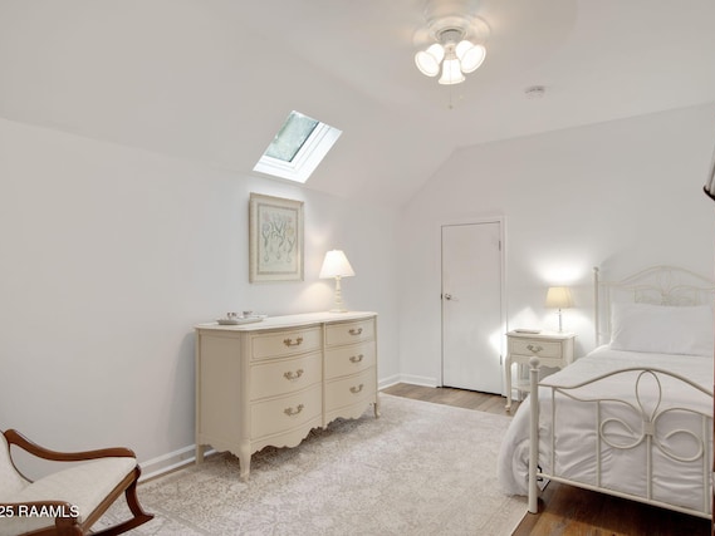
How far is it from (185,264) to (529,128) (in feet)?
10.9

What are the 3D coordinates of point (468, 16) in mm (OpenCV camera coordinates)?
(573, -1300, 2357)

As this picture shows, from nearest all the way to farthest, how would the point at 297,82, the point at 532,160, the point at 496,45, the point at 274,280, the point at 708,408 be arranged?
the point at 708,408
the point at 496,45
the point at 297,82
the point at 274,280
the point at 532,160

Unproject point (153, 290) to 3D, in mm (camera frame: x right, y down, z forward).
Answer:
(-1303, 145, 2975)

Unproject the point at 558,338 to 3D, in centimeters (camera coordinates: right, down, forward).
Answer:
(176, 62, 397)

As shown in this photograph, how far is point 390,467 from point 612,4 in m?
2.94

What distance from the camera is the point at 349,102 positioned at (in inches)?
143

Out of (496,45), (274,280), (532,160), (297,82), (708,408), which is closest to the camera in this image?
(708,408)

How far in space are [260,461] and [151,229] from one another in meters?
1.69

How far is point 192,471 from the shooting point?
9.76 ft

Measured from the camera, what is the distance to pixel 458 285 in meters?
5.01

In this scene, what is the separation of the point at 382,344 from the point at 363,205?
1.57 metres

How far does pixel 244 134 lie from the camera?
3.33m

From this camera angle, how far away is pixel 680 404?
2.11 metres

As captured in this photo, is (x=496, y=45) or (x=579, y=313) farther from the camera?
(x=579, y=313)

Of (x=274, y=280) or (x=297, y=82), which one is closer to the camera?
(x=297, y=82)

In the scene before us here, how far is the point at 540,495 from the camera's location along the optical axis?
8.55ft

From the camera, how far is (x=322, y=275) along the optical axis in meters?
4.16

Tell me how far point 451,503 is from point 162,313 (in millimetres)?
2113

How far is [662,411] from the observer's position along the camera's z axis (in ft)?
6.88

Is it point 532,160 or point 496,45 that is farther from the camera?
point 532,160

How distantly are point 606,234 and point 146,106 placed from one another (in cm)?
381

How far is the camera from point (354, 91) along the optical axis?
3.55m
